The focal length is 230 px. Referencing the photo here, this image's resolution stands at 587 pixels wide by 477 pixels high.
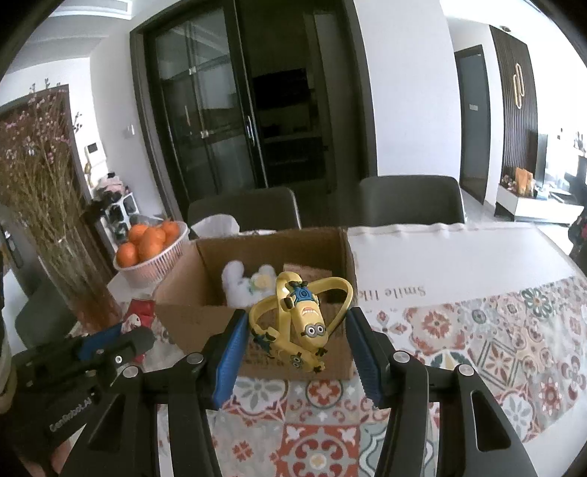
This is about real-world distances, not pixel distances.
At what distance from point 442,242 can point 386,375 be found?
543 mm

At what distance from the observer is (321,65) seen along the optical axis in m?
1.215

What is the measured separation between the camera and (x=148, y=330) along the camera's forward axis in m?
0.132

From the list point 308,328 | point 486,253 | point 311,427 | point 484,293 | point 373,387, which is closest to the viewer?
point 373,387

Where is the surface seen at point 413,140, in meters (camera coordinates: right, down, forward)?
(0.716, -0.605, 1.162)

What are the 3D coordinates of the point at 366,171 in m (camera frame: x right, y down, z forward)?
(0.457, -0.428, 1.357)

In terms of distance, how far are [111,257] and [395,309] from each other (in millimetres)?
2183

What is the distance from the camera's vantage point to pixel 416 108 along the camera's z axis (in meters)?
1.060

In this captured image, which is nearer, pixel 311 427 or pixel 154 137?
pixel 311 427

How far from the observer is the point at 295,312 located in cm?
10.4

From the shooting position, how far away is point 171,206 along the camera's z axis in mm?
1637

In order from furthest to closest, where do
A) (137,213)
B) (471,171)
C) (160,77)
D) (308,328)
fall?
(471,171) > (137,213) > (160,77) > (308,328)

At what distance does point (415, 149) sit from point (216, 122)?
1.300 metres

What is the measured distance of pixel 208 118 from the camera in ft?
4.489

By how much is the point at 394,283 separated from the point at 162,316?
391 millimetres

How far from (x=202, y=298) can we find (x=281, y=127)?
4.690 ft

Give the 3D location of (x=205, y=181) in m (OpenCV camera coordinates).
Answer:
(-0.662, -0.436, 1.614)

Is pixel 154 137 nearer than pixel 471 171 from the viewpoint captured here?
Yes

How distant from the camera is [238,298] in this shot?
11.42 inches

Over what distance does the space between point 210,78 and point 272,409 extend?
1.722 meters

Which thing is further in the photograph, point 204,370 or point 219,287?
point 219,287

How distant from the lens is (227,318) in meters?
0.207

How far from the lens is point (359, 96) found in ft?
3.871
